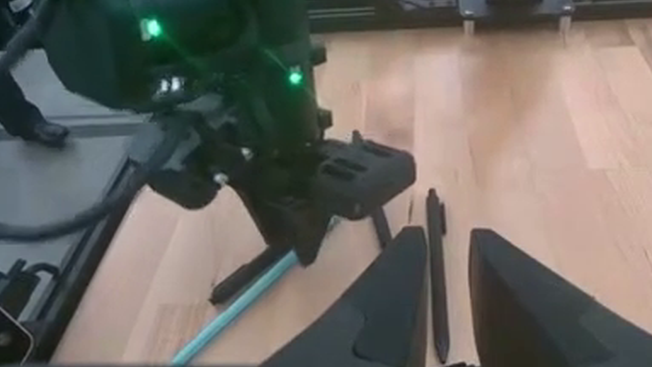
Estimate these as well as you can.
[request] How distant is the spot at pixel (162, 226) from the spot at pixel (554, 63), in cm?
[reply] 40
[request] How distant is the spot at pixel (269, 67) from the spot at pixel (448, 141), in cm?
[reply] 23
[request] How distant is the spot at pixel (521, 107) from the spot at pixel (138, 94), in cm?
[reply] 36
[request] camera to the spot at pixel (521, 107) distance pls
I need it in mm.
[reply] 499
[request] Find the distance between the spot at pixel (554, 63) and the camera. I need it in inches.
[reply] 21
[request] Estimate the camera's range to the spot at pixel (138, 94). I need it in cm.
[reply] 25
